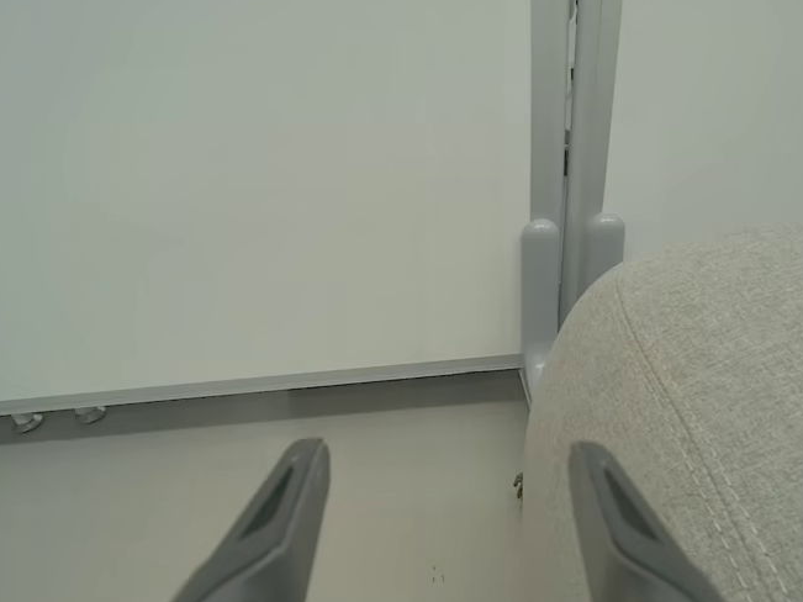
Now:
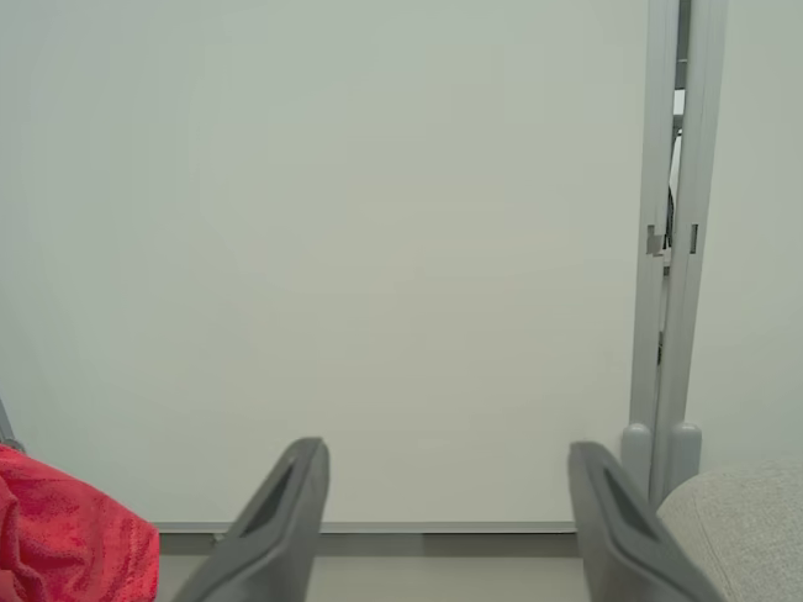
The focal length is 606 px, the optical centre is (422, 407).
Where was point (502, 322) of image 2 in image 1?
[343, 75]
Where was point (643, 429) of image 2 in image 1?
[549, 226]
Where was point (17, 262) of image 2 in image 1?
out of view
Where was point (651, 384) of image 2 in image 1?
[559, 160]
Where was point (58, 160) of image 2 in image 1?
out of view
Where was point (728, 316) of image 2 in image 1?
[662, 47]
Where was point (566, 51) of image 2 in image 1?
out of view
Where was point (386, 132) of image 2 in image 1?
out of view
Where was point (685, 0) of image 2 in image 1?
out of view
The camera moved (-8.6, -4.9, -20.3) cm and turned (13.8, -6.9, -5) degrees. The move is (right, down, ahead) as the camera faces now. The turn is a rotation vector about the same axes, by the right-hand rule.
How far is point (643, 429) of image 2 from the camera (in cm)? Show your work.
Same point in image 1: (549, 226)
Lens distortion: small
With the camera's turn undone = (549, 226) rotated by (-13.8, 6.9, 5) degrees = (630, 388)
Disparity in y = 388 − 429 = -41 px
Pixels from centre = 388 − 407 = -19 px
Depth = (focal length × move down − pixels from centre × move ahead) ÷ disparity = (606 × (-4.9) − (-19) × (-20.3)) ÷ (-41) = (-2969.4 − 385.7) ÷ (-41) = -3355.1 ÷ (-41) = 81.8 cm
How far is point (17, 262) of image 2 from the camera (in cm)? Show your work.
Same point in image 1: out of view, so can't triangulate
Estimated depth ≈ 83.3 cm
